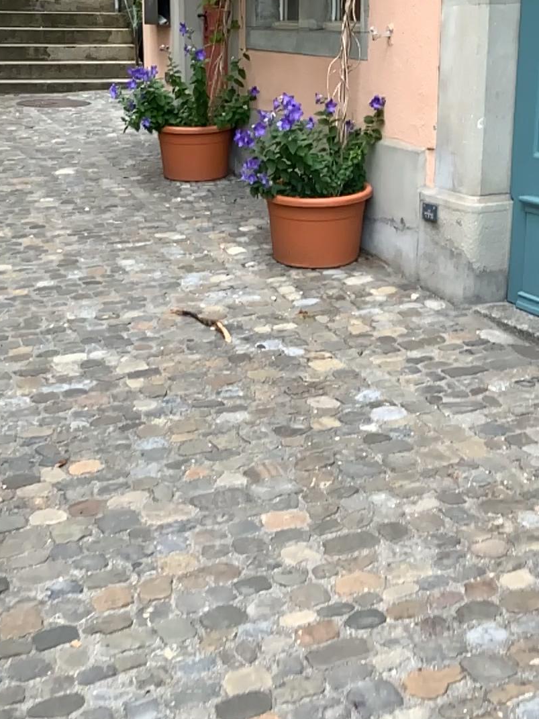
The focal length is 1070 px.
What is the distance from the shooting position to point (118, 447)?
342cm

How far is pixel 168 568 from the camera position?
2.80 metres

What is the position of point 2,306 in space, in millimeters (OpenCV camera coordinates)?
(-1152, -229, 4609)

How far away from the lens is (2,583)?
2728 mm

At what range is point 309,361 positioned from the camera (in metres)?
4.07

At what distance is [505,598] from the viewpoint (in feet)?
8.77

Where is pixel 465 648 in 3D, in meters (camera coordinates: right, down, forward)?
(0.45, 0.65, 2.49)

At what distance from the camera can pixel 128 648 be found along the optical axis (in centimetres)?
250

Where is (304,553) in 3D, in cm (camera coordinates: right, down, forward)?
(9, 51, 287)

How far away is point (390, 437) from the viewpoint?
137 inches

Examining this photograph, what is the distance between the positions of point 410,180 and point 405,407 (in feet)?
5.16

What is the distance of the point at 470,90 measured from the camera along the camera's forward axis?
454 centimetres

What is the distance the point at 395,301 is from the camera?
4.72 metres
